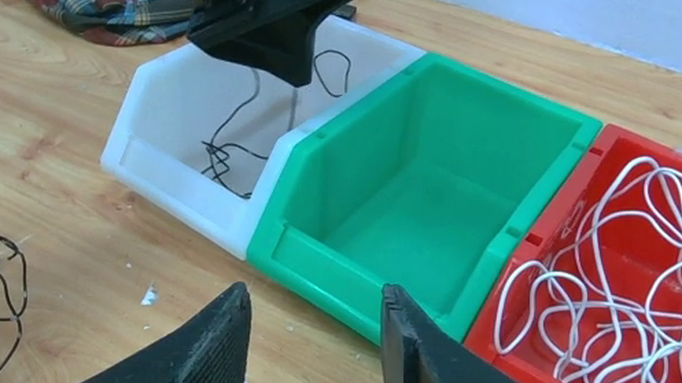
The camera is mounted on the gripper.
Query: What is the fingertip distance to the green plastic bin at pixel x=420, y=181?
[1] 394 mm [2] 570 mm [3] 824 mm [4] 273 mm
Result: [4] 273 mm
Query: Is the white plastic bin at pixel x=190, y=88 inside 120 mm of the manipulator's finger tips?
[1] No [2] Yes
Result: [1] No
